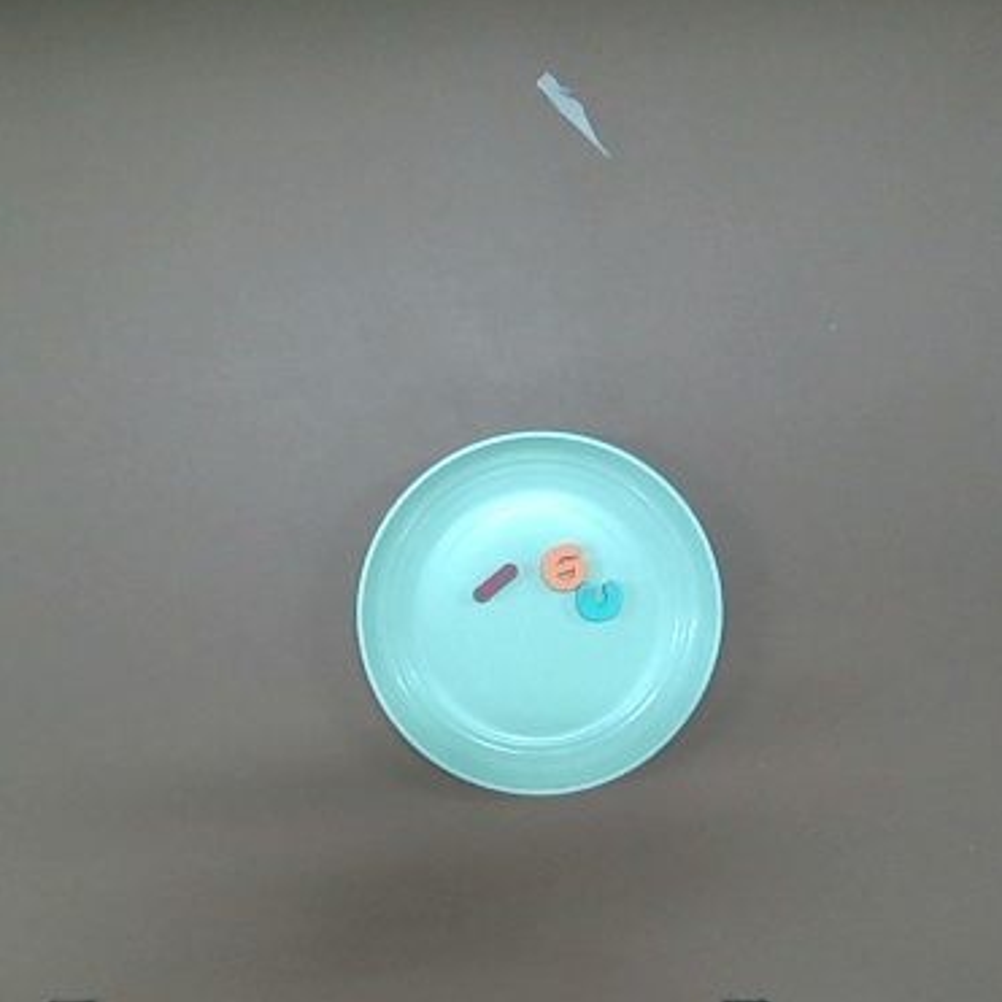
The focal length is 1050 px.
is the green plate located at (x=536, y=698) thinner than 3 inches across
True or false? False.
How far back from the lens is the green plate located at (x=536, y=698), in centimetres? Close to 58.8 centimetres.
